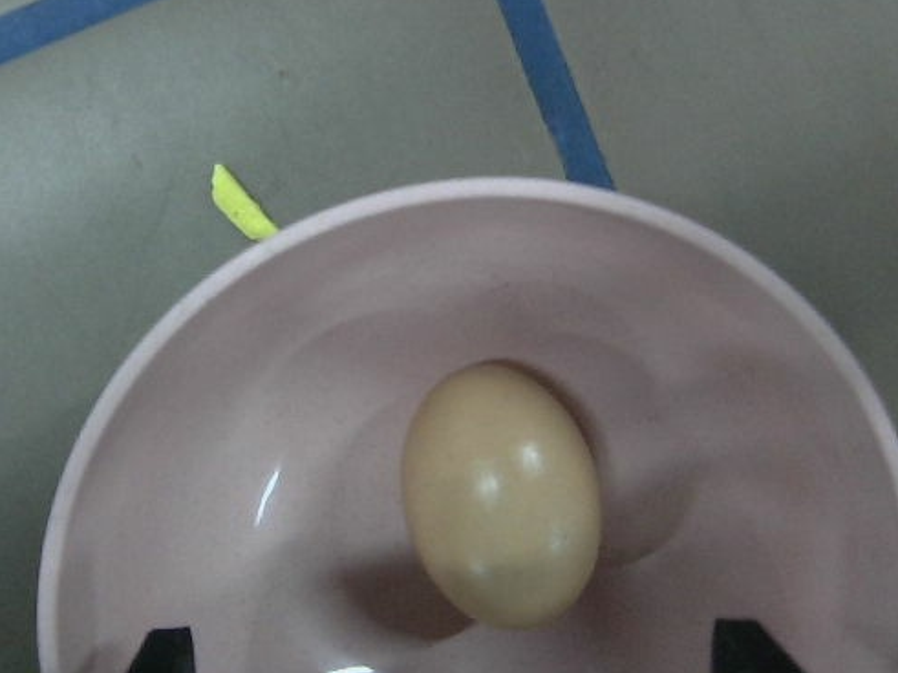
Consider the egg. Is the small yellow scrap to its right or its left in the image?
left
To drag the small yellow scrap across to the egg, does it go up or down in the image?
down
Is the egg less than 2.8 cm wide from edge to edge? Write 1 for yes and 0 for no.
0
